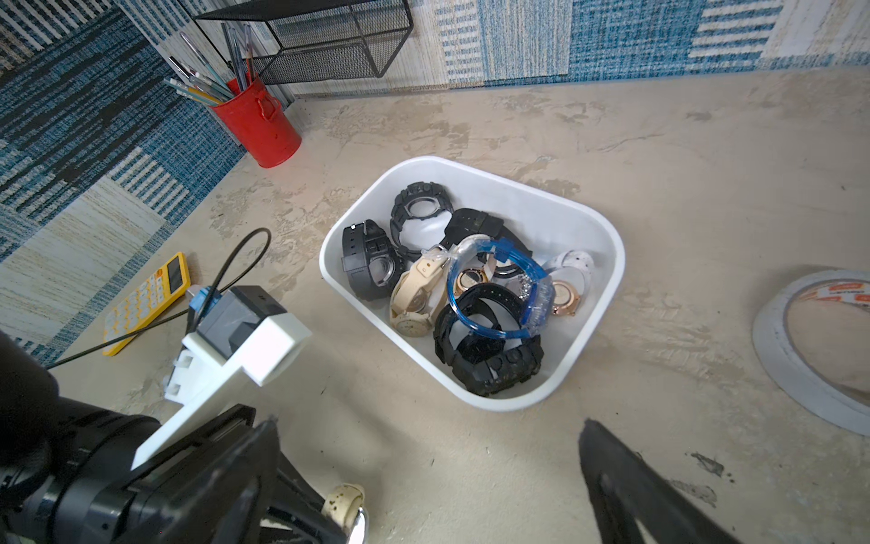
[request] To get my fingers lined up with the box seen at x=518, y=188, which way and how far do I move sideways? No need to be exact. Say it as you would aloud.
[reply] Eight centimetres right
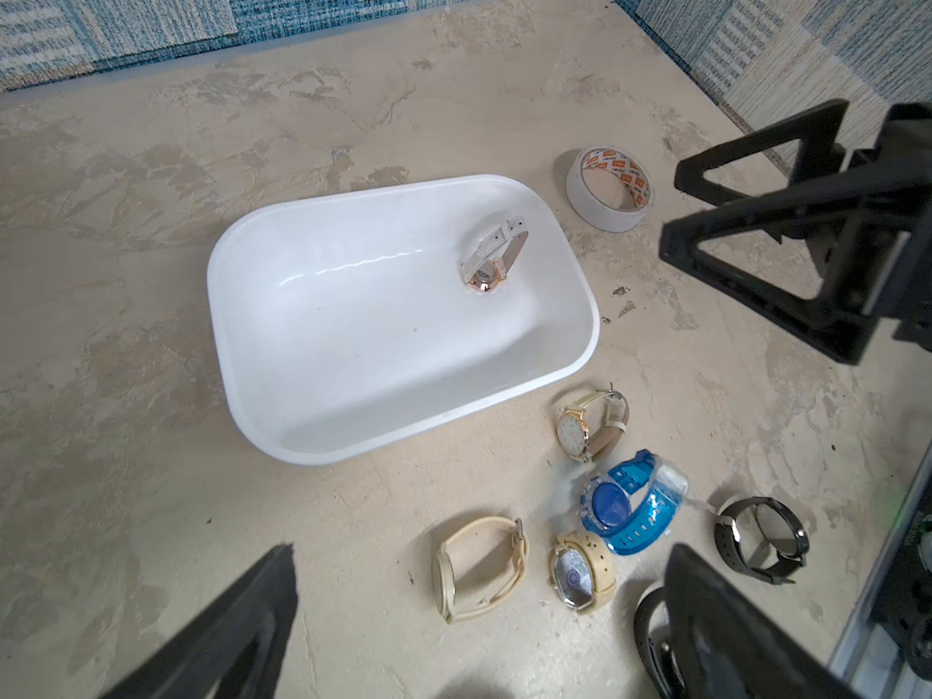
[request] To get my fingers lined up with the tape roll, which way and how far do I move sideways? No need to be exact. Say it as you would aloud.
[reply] Fourteen centimetres right
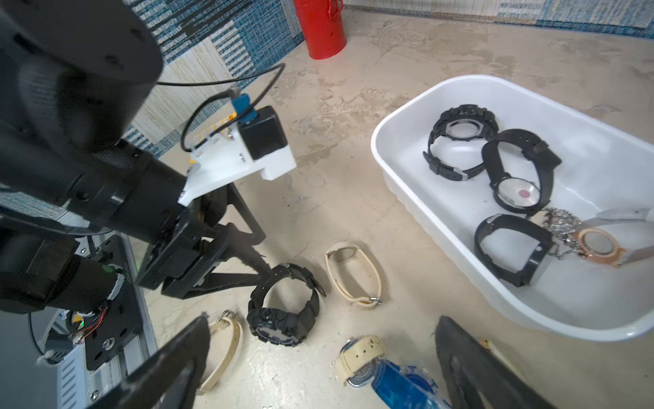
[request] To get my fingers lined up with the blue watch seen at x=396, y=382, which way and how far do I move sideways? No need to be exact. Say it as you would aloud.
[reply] Five centimetres right
